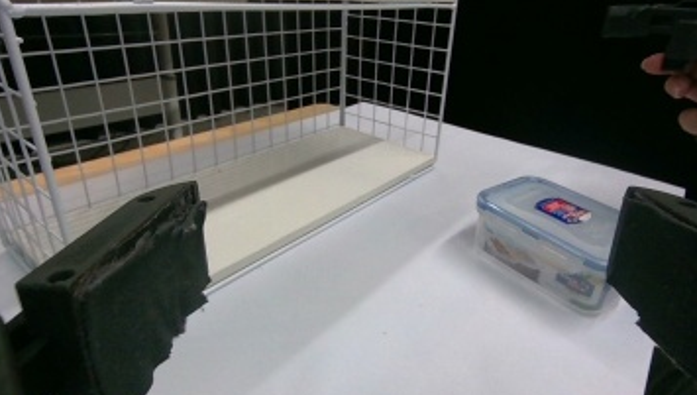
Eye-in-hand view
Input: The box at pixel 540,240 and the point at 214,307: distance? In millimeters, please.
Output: Best guess: 237 mm.
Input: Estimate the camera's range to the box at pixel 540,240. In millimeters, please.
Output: Maybe 307 mm.
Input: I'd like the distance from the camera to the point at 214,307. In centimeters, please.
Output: The camera is 29.8 cm from the point at 214,307.
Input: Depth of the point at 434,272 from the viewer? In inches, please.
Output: About 13.5 in.
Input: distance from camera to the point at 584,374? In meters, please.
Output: It's roughly 0.255 m from the lens.
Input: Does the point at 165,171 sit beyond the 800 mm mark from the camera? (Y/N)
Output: N.
